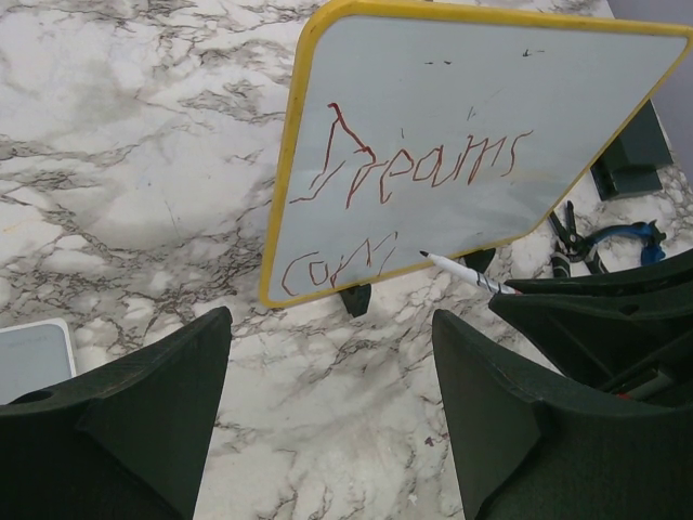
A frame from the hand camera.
Q: Distance-wise, which is closer to the fingertips: the writing at [480, 151] or the whiteboard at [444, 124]? Reply in plain English.
A: It's the whiteboard.
Q: How far is the marker laterally from where the fingertips are? Reply in plain English.
A: Something like 88 mm right.
Q: 190 mm forward along the gripper axis — would that still leave it short of the marker? True or false?
A: False
